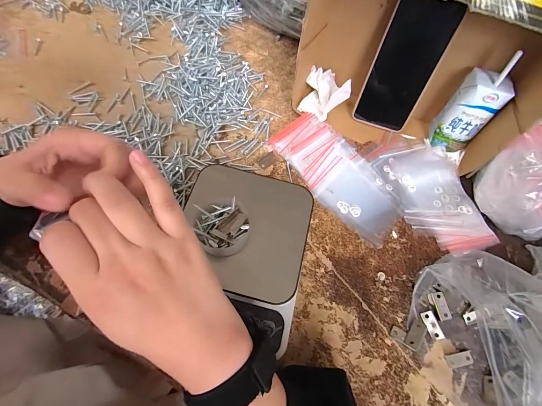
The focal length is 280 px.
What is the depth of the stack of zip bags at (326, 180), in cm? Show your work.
Endpoints: (286, 125), (391, 230)
Real span ≈ 19.8 cm
Span in the image = sqrt((391 - 286)^2 + (230 - 125)^2) = 148 px
Distance from the camera = focal length * real span / span in the image = 280 * 19.8 / 148 = 37.5 cm
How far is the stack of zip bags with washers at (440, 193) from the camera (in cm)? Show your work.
Endpoints: (392, 134), (468, 250)
Real span ≈ 18.9 cm
Span in the image = sqrt((468 - 392)^2 + (250 - 134)^2) = 139 px
Distance from the camera = focal length * real span / span in the image = 280 * 18.9 / 139 = 38.1 cm
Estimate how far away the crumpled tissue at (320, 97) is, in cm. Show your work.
Endpoints: (330, 69), (310, 113)
Real span ≈ 7.3 cm
Span in the image = sqrt((330 - 310)^2 + (113 - 69)^2) = 48 px
Distance from the camera = focal length * real span / span in the image = 280 * 7.3 / 48 = 42.6 cm
